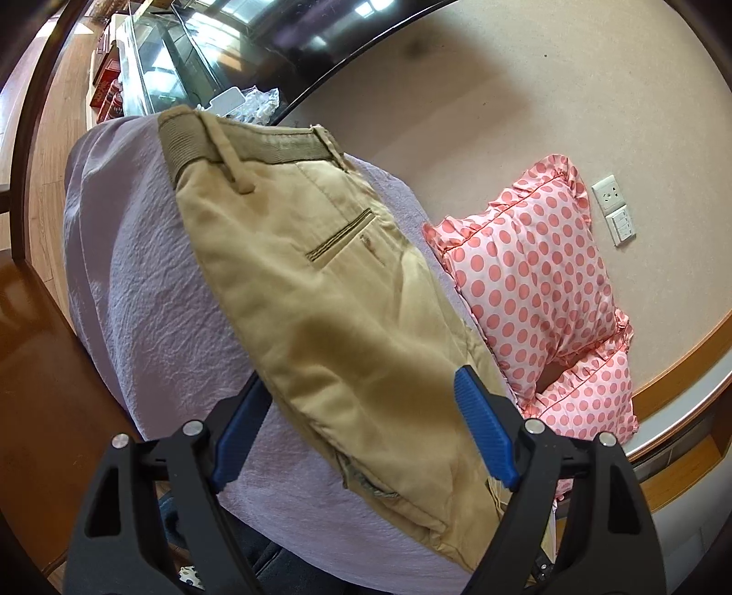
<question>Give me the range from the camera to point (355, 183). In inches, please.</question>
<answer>roughly 9.2 inches</answer>
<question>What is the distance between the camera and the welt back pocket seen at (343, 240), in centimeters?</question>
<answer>roughly 16.0 centimeters</answer>
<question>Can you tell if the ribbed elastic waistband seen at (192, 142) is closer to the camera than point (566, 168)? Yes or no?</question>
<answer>yes</answer>
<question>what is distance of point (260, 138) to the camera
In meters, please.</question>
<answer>roughly 0.147 meters</answer>
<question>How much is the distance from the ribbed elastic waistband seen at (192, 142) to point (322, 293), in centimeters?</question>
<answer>roughly 9.2 centimeters</answer>
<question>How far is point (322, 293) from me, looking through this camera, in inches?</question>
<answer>roughly 4.2 inches</answer>
